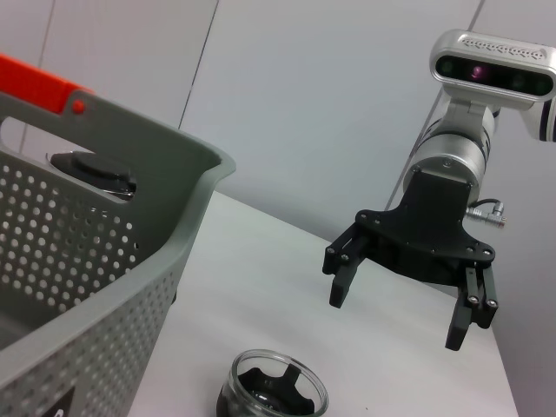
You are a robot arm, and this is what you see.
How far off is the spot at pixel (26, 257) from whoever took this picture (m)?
Approximately 0.390 m.
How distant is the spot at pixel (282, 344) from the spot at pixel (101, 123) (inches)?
Approximately 11.0 in.
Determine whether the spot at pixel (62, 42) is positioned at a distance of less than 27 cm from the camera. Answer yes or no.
No.
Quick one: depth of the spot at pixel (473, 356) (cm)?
Approximately 66.1 cm.
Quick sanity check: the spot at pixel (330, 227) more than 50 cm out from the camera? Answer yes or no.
Yes.
